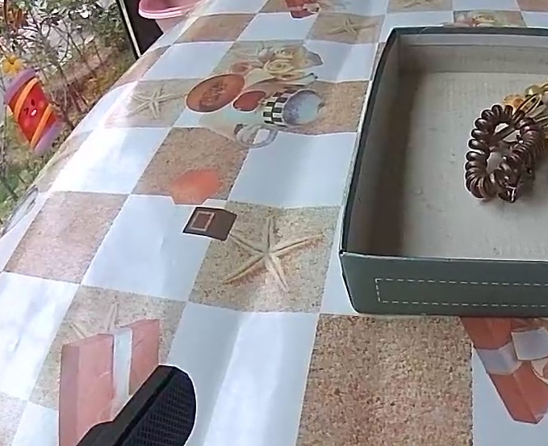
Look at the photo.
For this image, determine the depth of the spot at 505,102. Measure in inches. From where the picture was taken, the spot at 505,102 is about 10.4 inches away.
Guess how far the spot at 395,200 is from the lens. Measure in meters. The z-distance from the camera to the spot at 395,200 is 0.244 meters.
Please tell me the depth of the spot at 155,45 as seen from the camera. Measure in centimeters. Seen from the camera, the spot at 155,45 lies at a depth of 46.0 centimeters.
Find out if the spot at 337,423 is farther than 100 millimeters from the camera Yes
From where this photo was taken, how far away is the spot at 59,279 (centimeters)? Seen from the camera, the spot at 59,279 lies at a depth of 25.1 centimeters.
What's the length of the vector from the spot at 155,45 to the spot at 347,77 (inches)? The 3D distance between the spot at 155,45 and the spot at 347,77 comes to 8.5 inches.
